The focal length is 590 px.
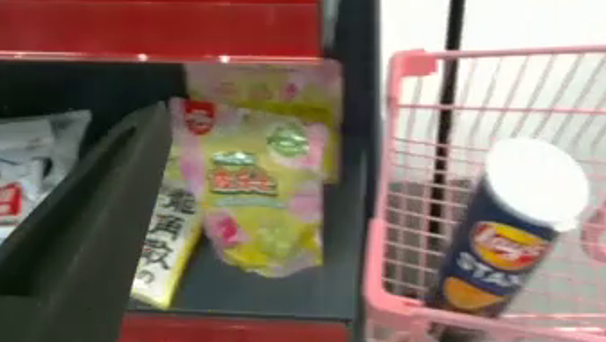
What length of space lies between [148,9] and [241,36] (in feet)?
0.186

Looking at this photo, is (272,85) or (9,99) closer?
(272,85)

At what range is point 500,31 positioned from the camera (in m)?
1.894

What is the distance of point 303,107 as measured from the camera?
660mm

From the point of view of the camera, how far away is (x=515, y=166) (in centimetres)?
38.7

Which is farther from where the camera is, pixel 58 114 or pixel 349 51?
pixel 58 114

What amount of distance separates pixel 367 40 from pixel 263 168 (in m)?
0.227

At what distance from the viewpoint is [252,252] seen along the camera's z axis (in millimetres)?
673

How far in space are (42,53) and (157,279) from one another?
0.374 metres

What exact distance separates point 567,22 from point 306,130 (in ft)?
5.406

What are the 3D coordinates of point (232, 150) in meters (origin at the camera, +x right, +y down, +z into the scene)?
(-0.071, -0.021, 0.609)

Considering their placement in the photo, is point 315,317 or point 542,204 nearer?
point 542,204

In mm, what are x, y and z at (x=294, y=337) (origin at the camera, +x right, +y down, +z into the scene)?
(-9, 186, 669)

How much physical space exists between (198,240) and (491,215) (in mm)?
432

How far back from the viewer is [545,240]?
38.2 cm

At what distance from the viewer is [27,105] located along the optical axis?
34.43 inches

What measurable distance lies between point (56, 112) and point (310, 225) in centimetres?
45.5

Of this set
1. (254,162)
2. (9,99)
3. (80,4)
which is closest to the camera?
(80,4)

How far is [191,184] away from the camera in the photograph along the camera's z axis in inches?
25.43

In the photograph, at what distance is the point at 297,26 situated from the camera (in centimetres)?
34.3

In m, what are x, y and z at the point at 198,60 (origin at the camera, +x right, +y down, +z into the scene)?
(-0.063, -0.067, 0.361)

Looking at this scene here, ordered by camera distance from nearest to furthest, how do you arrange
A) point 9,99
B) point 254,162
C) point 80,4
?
point 80,4 < point 254,162 < point 9,99

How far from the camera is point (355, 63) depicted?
2.380 feet
